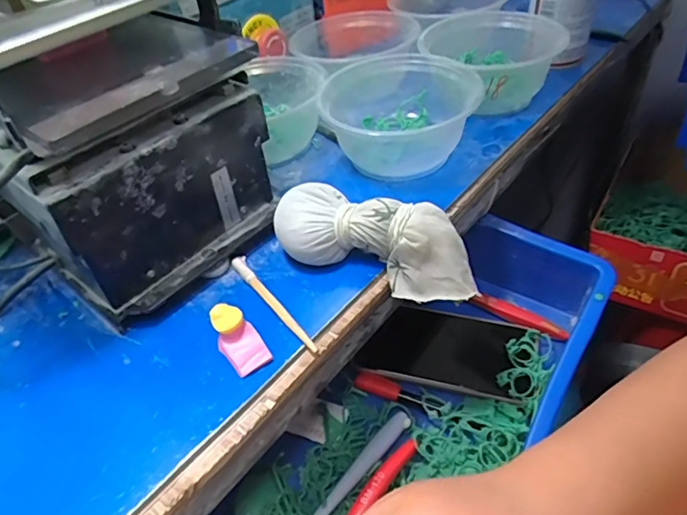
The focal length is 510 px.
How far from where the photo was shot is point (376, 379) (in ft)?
1.48

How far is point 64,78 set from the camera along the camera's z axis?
0.985 ft

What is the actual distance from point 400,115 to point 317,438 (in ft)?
0.99

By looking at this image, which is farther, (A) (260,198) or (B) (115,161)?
(A) (260,198)

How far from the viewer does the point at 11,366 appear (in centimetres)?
33.0

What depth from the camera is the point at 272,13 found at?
0.54 m

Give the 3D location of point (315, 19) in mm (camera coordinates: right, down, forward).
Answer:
(-32, -271, 583)

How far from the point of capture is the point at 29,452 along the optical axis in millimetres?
286

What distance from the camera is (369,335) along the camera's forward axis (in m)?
0.38

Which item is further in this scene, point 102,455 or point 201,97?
point 201,97

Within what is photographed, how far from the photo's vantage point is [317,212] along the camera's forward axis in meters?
0.36

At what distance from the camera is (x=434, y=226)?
34.0cm

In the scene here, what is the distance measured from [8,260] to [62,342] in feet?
0.40

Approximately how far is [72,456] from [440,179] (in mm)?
331

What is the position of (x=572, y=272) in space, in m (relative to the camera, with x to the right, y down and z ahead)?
(0.207, 0.014, 0.470)

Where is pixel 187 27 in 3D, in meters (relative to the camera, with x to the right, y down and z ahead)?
(-0.104, -0.153, 0.338)

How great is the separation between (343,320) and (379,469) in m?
0.13

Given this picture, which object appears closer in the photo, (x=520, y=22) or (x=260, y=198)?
(x=260, y=198)

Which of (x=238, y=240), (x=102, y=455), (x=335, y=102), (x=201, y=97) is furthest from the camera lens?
(x=335, y=102)

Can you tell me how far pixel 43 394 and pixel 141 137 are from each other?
171 millimetres

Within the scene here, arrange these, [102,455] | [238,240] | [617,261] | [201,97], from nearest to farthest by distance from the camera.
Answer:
[102,455] → [201,97] → [238,240] → [617,261]

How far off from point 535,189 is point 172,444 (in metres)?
0.93

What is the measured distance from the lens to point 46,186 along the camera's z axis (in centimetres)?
28.1
